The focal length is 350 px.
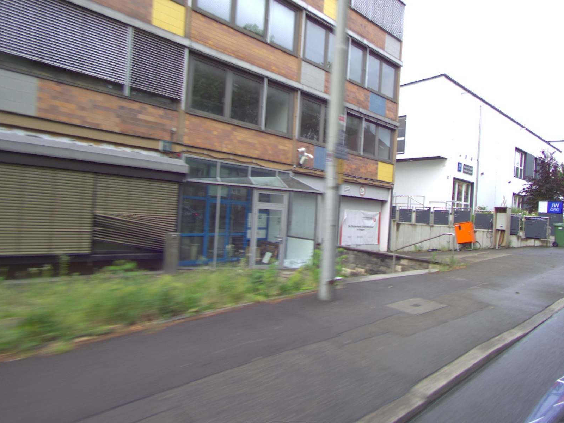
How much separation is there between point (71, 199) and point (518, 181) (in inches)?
1414

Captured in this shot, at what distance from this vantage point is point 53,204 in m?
8.85

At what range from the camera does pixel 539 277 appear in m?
7.39

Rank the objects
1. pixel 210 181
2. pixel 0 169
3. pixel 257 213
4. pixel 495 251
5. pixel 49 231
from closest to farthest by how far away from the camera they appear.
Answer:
pixel 0 169 → pixel 49 231 → pixel 210 181 → pixel 495 251 → pixel 257 213

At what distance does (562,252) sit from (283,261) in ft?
31.0

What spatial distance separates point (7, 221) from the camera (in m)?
8.27

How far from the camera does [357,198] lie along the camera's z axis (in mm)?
18139

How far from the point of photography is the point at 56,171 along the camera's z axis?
29.0ft

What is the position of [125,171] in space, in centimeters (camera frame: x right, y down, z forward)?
(-435, -107, 981)

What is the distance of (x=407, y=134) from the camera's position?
24372 mm

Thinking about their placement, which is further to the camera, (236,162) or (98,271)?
(236,162)

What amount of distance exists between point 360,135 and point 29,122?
1341 centimetres

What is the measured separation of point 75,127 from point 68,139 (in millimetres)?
366

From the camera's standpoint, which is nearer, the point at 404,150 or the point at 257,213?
the point at 257,213

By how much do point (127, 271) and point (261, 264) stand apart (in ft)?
15.4

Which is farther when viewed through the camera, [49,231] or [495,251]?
[495,251]

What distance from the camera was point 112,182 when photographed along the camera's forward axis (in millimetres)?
9686

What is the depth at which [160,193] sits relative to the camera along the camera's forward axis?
415 inches

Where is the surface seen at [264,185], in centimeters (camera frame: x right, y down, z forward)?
(-61, -86, 1222)

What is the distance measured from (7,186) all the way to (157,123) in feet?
13.9

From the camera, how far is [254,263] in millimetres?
13486

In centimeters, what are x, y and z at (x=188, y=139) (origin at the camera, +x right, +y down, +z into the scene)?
(-308, -228, 1160)

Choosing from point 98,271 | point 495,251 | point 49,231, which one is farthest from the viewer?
point 495,251
